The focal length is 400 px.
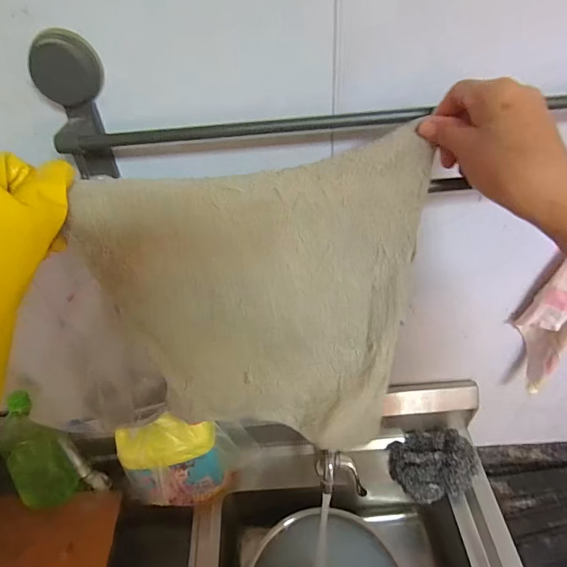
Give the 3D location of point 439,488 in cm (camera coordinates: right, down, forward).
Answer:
(27.0, 35.5, 70.9)

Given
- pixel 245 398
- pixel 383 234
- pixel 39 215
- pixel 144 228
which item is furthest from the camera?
pixel 245 398

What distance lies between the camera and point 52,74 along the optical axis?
33.9 centimetres

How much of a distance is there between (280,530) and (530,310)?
1.875 feet

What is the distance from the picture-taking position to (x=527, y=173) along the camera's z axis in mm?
260

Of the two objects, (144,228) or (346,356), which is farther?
(346,356)

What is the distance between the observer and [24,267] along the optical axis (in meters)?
0.26

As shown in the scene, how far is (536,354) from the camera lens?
2.191 feet

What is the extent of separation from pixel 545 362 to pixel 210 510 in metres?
0.61

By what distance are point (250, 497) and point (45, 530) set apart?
432mm

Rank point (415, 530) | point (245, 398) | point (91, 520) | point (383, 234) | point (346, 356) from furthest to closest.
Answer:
point (415, 530), point (91, 520), point (245, 398), point (346, 356), point (383, 234)

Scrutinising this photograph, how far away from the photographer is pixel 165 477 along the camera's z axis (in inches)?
22.86

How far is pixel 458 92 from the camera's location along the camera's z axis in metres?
0.31

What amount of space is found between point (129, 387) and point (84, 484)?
361mm

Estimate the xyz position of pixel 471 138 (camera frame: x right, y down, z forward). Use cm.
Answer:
(13.9, -10.7, 29.7)

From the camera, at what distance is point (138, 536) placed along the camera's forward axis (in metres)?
0.78

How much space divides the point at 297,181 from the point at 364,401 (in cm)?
27.2

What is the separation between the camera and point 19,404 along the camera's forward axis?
2.096ft

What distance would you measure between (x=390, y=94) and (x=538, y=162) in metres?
0.19

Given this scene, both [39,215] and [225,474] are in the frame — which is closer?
[39,215]

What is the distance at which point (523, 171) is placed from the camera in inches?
10.33

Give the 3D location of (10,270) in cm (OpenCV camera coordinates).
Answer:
(-17.4, -0.9, 25.2)
